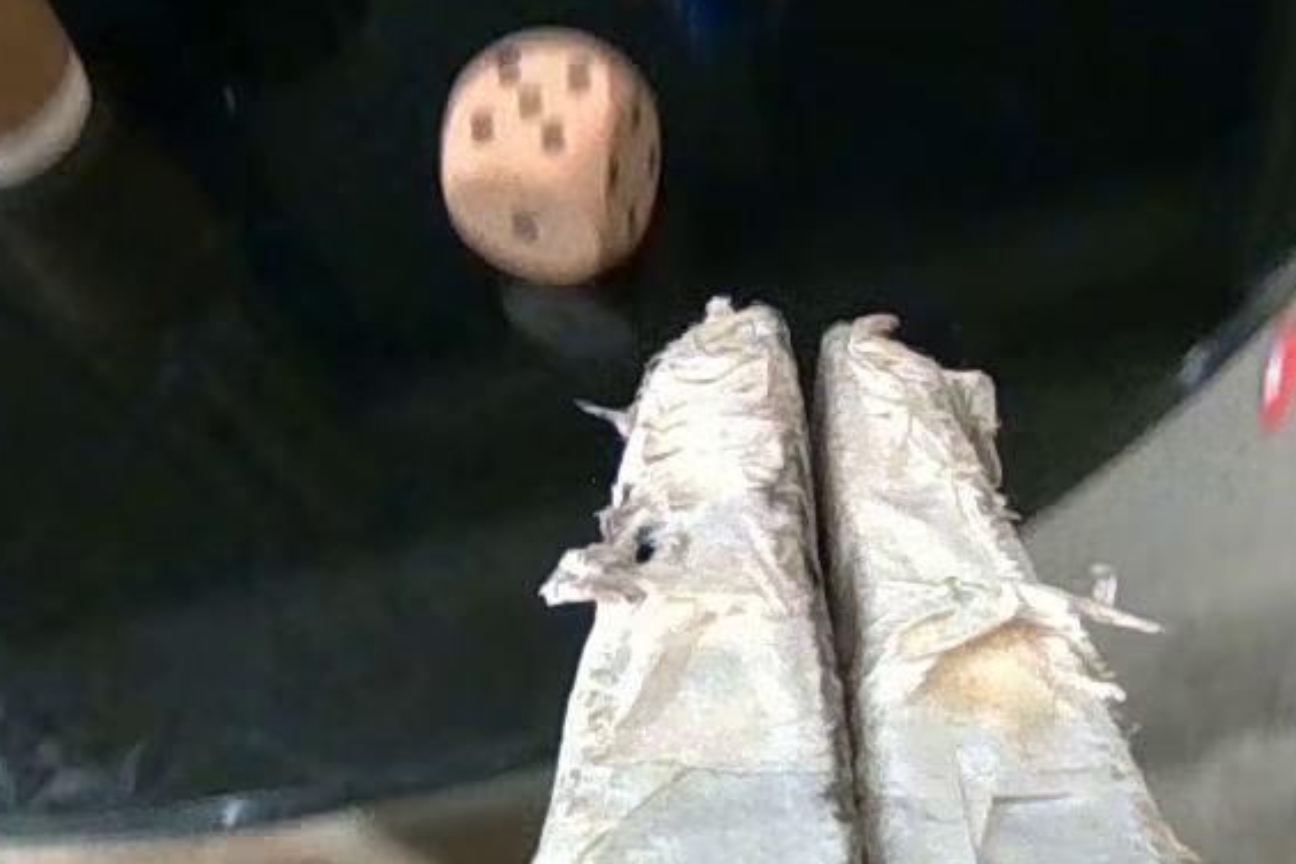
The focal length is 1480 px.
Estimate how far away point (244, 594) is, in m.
0.43
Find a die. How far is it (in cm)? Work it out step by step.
Position in the image: (550, 109)
Edges: (550, 28), (550, 283)
Span in the image = 283 - 28 = 255 px
Real span ~ 7.4 cm
Depth = focal length * real span / span in the image = 1480 * 7.4 / 255 = 42.9 cm
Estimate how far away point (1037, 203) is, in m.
0.44
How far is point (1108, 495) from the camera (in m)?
0.86
